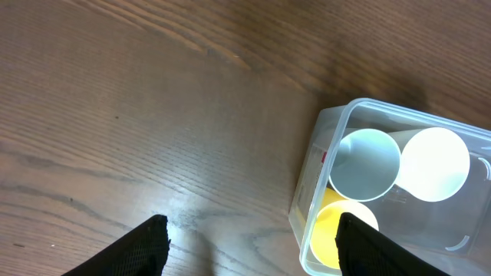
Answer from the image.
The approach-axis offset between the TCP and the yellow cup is 14.7 centimeters.
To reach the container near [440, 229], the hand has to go right.
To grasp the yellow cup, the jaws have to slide right.
